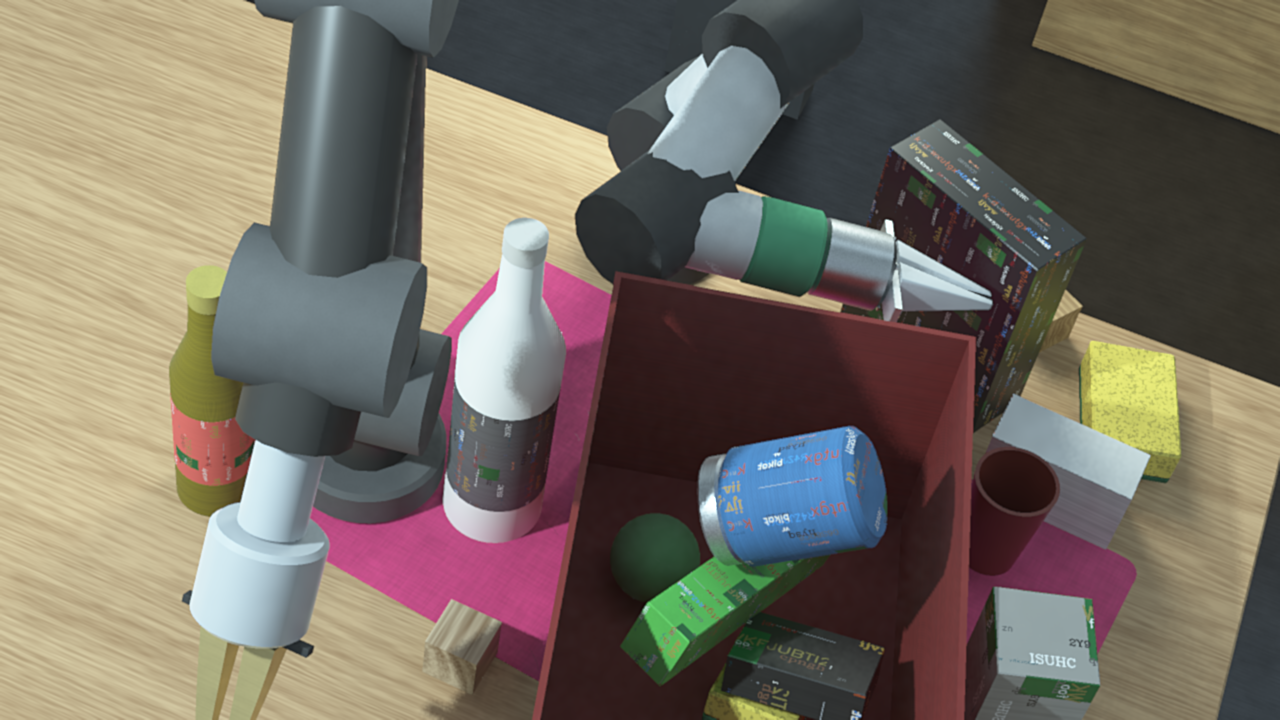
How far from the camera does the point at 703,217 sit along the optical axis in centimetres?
152.4

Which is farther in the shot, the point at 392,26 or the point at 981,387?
the point at 981,387

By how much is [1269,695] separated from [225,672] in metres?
1.687

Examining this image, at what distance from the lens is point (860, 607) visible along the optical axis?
1603mm

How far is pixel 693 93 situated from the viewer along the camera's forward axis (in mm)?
1559

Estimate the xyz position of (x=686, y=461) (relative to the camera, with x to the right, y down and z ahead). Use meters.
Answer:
(0.036, 0.079, 1.642)

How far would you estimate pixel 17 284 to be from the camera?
67.17 inches

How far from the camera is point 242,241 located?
1.189 m

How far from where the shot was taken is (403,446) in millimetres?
1537

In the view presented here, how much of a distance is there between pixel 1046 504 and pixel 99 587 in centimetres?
70.6

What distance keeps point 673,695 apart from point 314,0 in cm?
61.2

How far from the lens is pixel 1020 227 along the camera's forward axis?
1.607 meters

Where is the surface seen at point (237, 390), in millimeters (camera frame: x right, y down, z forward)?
(-283, 21, 1486)

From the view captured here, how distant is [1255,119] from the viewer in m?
3.297

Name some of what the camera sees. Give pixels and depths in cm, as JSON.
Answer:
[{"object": "sponge", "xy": [1133, 402], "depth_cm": 172.9}]

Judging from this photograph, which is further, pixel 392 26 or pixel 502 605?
pixel 502 605

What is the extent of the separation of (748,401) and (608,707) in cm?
25.0

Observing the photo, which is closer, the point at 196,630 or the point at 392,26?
the point at 392,26
